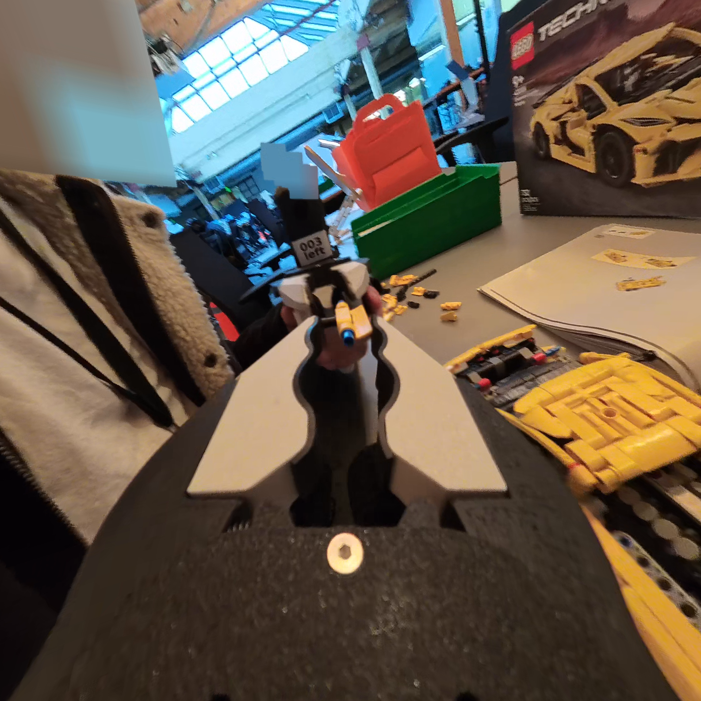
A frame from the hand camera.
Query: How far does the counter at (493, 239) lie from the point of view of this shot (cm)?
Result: 52.9cm from the camera.
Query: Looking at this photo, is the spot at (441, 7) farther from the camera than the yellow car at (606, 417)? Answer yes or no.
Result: Yes.
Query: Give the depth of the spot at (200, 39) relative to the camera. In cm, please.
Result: Roughly 375.1cm.
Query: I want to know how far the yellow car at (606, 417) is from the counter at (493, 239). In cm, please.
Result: Just about 46.6cm.
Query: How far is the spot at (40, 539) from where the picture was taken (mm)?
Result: The camera is 153mm from the spot at (40, 539).
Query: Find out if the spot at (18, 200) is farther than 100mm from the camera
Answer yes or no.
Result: Yes.
